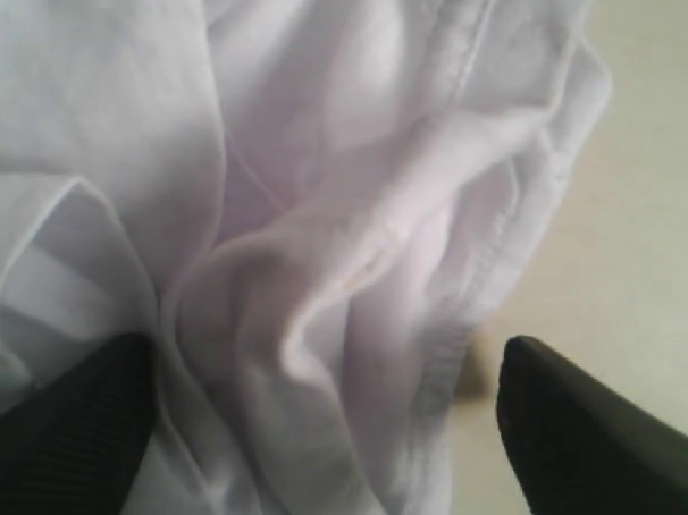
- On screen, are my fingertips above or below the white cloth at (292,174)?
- Below.
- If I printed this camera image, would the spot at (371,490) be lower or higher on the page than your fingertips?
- Lower.
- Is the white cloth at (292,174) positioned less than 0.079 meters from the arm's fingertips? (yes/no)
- Yes.
